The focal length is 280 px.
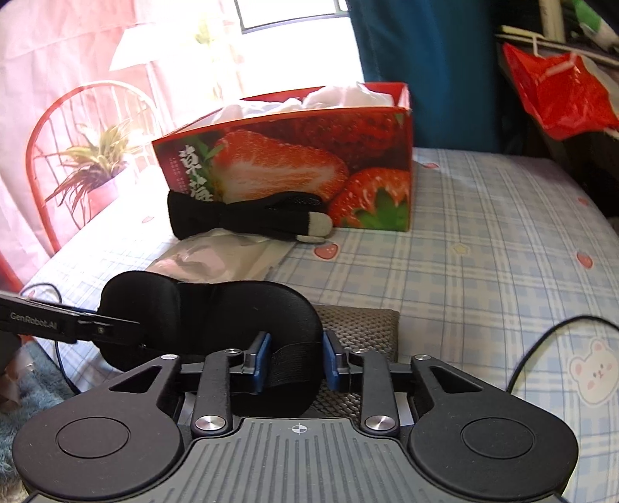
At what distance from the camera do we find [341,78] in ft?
5.612

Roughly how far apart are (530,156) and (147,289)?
0.671 metres

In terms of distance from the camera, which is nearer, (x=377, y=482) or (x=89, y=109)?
(x=377, y=482)

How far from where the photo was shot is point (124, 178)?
2.007ft

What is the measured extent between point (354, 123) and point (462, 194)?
0.637 feet

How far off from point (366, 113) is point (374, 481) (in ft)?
0.819

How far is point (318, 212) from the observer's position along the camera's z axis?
290mm

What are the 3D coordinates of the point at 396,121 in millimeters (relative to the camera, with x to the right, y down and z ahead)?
(86, -126, 211)

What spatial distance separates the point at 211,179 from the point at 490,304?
1.051 ft

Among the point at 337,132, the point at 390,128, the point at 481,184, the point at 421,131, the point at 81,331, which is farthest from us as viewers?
the point at 421,131

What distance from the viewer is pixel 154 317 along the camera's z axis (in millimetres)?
205

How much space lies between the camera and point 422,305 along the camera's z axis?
214mm

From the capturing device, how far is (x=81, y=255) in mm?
408

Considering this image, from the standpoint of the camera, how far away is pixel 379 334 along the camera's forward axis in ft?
0.582

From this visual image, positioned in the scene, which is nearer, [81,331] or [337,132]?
[81,331]

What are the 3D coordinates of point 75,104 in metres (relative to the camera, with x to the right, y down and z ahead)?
(-0.493, -0.373, 0.422)

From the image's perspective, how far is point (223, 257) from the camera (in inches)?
11.54

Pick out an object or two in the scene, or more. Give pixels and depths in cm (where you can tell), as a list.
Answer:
- black cable [537,346]
- blue checked sheet [484,240]: 25.3 cm
- potted plant [97,166]: 53.1 cm
